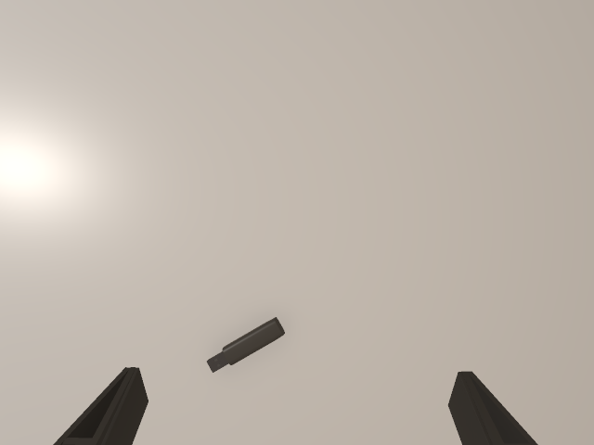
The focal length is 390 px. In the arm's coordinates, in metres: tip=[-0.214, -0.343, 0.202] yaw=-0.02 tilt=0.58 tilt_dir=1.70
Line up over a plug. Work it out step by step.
Plug: pixel (247, 344)
Spot straight below the gripper: (316, 317)
Error right in the picture: about -0.041 m
Error up in the picture: about -0.015 m
Picture right, in the arm's axes = (cos(yaw), sin(yaw)) = (cos(-0.02), sin(-0.02)) = (1.000, -0.020)
Picture up, in the arm's axes = (-sin(yaw), cos(yaw)) = (0.020, 1.000)
Move = error right * picture right + error up * picture up = -0.041 * (1.000, -0.020) + (-0.015) * (0.020, 1.000) = (-0.041, -0.014) m
Target = tip + move = (-0.214, -0.343) + (-0.041, -0.014) = (-0.255, -0.357) m
Length of the move = sqrt((-0.041)^2 + (-0.014)^2) = 0.043 m
Lined up to begin with (within 0.02 m)? 0.043 >= 0.02, so no
